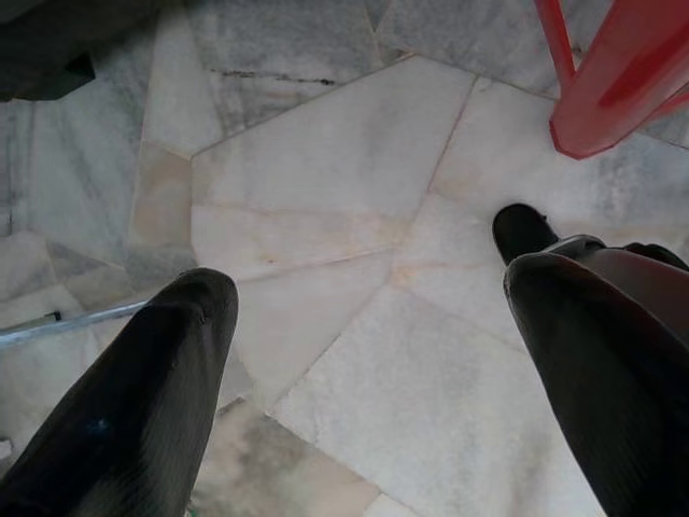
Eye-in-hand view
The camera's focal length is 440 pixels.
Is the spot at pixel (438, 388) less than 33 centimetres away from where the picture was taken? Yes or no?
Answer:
no
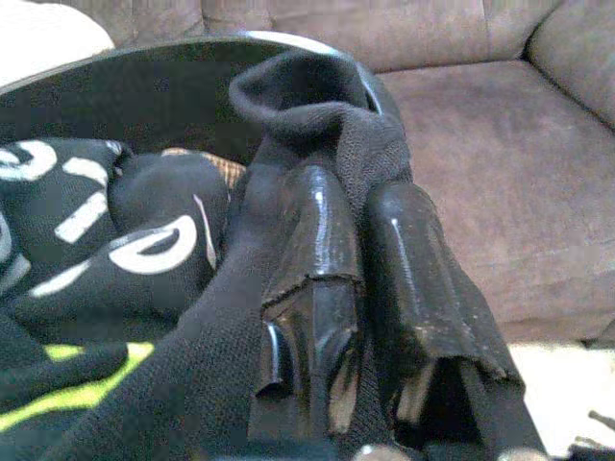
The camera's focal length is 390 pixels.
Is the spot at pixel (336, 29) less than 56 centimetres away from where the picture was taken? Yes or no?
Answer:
no
